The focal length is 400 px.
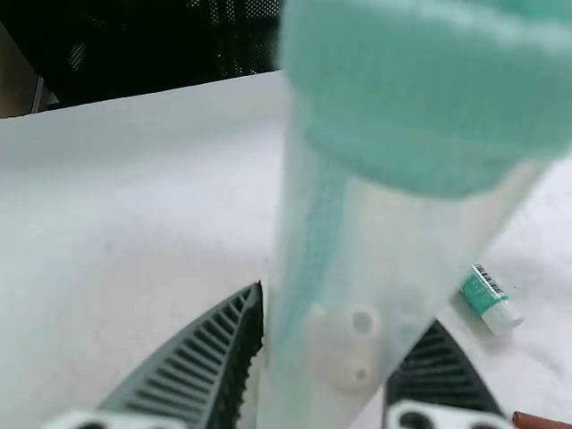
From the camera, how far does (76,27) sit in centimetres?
44.0

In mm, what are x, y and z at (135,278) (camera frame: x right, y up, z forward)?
(-103, -43, 275)

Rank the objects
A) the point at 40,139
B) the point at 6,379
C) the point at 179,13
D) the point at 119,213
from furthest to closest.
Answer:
1. the point at 179,13
2. the point at 40,139
3. the point at 119,213
4. the point at 6,379

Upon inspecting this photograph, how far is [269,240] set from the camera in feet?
0.954

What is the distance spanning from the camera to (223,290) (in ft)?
0.871

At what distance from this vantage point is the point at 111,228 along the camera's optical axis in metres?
0.305

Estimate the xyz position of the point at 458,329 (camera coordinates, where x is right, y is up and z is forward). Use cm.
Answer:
(10.3, -6.9, 24.2)

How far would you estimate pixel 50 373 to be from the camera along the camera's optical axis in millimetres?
234

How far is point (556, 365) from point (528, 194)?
0.128 meters

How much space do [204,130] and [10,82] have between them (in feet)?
3.399

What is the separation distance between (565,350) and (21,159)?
0.433 meters

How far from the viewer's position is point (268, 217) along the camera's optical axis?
30.6 centimetres

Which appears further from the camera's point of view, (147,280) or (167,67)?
(167,67)

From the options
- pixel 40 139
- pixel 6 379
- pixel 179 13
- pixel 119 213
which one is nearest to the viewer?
pixel 6 379

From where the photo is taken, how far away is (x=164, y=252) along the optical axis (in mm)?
288

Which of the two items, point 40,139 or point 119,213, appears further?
point 40,139

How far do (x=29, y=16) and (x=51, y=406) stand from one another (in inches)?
15.46

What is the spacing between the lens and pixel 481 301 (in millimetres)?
239

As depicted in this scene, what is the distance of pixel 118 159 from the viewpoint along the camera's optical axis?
35.5 centimetres

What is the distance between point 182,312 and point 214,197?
0.101 meters

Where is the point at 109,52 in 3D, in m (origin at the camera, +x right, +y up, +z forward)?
(-0.208, 0.190, 0.475)

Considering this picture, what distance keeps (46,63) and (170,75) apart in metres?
0.144

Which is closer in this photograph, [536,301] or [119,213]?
[536,301]
